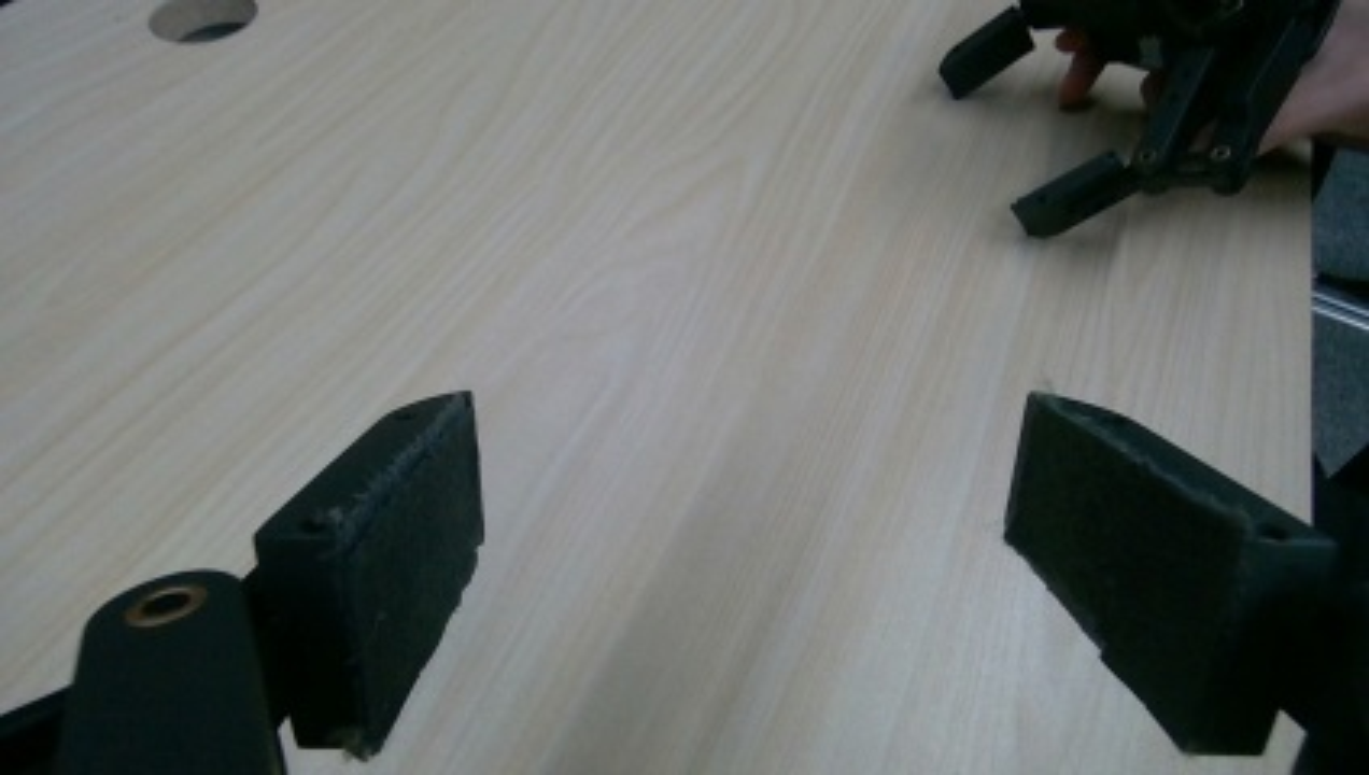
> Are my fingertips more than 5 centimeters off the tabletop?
yes
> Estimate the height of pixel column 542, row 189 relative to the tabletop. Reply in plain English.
Its height is 0.0 centimeters.
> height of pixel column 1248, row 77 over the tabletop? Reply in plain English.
It's 6.8 centimeters up.
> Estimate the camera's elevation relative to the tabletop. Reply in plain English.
It's 20.7 centimeters up.
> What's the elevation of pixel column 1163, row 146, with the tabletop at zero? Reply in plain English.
Its height is 5.0 centimeters.
